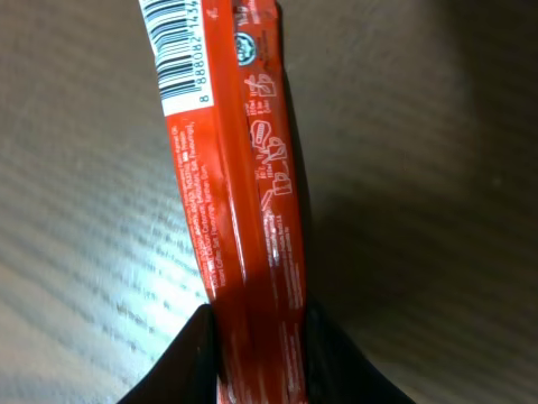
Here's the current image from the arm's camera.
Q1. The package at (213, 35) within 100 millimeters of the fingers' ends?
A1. Yes.

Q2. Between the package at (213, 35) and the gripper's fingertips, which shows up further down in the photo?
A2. The gripper's fingertips.

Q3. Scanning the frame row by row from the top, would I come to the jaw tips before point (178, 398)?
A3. Yes.

